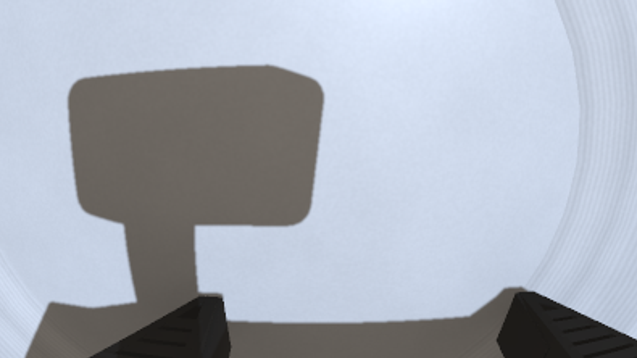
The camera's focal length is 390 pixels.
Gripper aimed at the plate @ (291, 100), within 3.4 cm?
no
